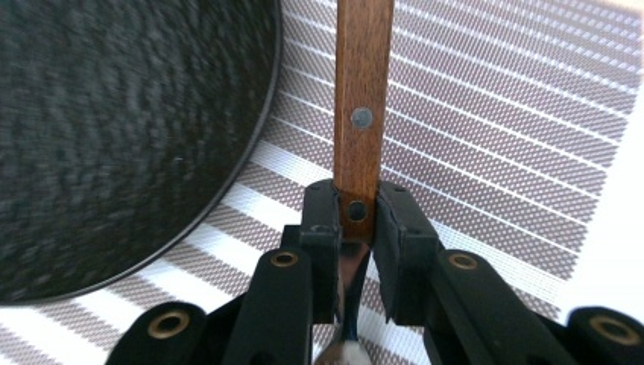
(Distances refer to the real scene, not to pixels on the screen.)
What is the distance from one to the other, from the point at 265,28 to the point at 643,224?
0.593 ft

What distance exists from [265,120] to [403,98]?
0.067m

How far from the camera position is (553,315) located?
13.5cm

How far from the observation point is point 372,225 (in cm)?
9.3

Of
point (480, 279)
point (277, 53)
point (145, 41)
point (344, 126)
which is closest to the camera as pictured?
point (480, 279)

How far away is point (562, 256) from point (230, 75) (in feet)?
0.534

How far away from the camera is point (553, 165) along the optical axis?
145 mm

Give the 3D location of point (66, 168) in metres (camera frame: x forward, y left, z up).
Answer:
(0.154, 0.120, 0.007)

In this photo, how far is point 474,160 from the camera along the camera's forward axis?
0.148 meters

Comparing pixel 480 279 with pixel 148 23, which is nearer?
pixel 480 279

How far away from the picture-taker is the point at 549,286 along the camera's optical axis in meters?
0.137

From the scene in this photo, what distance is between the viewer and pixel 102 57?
16.4 cm

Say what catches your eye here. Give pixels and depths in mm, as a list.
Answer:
- dark round plate [114,137]: 154 mm
- brown riveted handle [363,98]: 81 mm

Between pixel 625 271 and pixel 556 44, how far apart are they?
10.5cm

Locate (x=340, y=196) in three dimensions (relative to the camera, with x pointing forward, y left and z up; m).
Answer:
(0.090, -0.005, -0.004)

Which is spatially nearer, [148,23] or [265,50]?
[265,50]

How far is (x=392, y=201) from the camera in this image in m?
0.087

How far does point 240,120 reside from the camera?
0.451 ft
